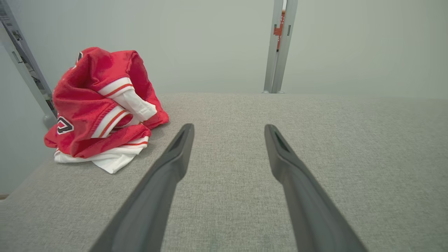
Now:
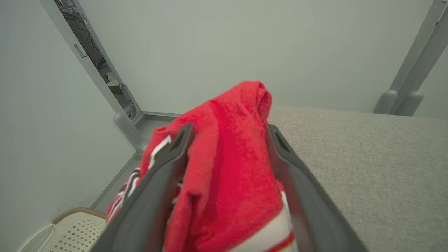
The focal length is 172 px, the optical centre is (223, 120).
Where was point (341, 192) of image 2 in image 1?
[188, 116]
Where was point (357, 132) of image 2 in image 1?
[211, 97]
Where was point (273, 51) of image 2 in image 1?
[182, 65]
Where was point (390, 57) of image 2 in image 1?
[254, 68]
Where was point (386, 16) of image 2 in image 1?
[245, 43]
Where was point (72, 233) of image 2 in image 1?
out of view
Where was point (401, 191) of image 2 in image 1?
[216, 112]
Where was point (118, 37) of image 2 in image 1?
[51, 52]
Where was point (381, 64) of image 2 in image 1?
[251, 73]
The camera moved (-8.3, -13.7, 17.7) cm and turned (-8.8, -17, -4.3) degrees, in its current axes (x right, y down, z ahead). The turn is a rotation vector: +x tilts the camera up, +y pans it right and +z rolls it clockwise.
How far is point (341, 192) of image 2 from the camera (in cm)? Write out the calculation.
In image 1: (188, 116)
Lens distortion: small
With the camera's turn undone = (188, 116) rotated by (8.8, 17, 4.3) degrees = (241, 89)
Parallax in y = 89 - 192 = -103 px
Pixels from centre = 89 - 120 = -31 px
Depth = (focal length · move down - pixels from centre · move ahead) / parallax = (172 · (-13.7) - (-31) · 17.7) / (-103) = (-2356.4 - (-548.7)) / (-103) = -1807.7 / (-103) = 17.6 cm
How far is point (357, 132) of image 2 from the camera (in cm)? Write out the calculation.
In image 1: (211, 97)
Lens distortion: small
With the camera's turn undone = (211, 97) rotated by (8.8, 17, 4.3) degrees = (266, 69)
Parallax in x = 266 - 357 = -91 px
Pixels from centre = 266 - 223 = 43 px
Depth = (focal length · move right - pixels from centre · move ahead) / parallax = (172 · (-8.3) - 43 · 17.7) / (-91) = (-1427.6 - 761.1) / (-91) = -2188.7 / (-91) = 24.1 cm
